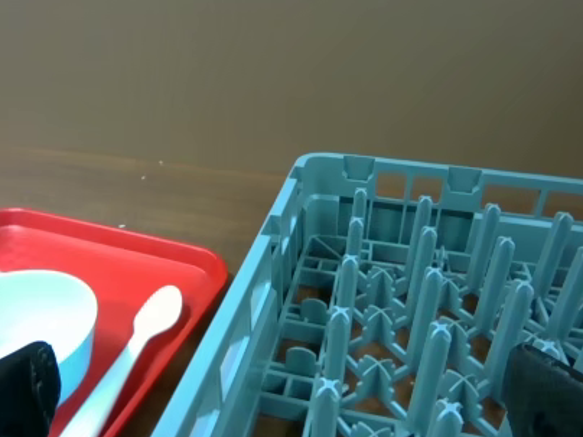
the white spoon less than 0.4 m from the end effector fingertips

Yes.

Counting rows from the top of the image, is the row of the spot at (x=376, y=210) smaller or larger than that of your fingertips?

Smaller.

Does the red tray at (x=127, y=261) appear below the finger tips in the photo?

No.

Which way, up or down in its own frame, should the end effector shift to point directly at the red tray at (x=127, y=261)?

Down.

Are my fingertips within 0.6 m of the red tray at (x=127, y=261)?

Yes.

